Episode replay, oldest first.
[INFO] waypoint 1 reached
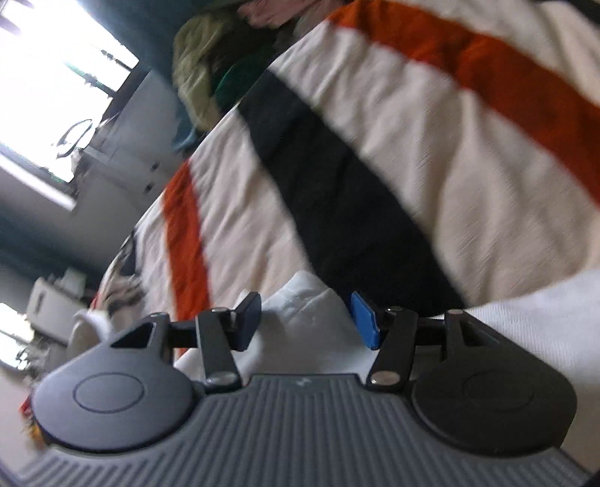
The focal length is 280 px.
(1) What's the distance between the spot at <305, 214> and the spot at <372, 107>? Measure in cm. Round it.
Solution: 12 centimetres
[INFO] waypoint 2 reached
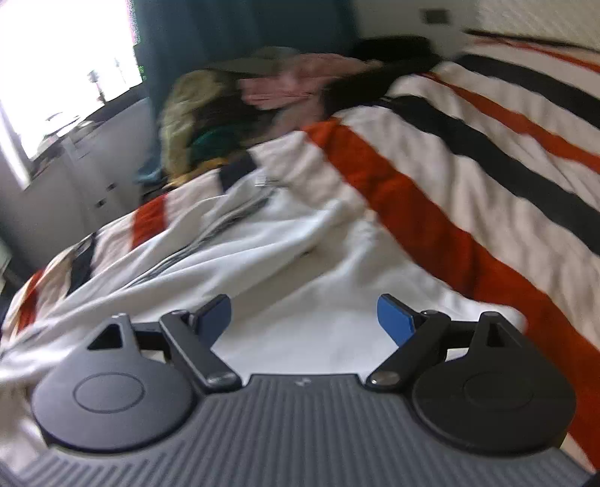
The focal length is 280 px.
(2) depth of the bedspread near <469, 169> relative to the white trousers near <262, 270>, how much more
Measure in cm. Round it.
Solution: 5 centimetres
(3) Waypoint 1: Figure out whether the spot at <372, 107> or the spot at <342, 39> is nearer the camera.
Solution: The spot at <372, 107>
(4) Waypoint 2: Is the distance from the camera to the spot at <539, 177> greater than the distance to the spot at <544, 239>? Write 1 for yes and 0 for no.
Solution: 1
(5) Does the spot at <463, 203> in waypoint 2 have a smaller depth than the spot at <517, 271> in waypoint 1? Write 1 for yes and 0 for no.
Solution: 0
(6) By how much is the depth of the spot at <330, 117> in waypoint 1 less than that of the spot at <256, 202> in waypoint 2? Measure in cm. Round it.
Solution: 19 centimetres
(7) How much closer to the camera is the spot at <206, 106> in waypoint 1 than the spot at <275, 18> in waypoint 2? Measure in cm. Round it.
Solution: 38 centimetres
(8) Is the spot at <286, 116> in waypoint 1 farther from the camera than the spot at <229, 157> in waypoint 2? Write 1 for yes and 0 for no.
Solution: 0
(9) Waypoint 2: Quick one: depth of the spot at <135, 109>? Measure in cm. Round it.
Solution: 136 centimetres
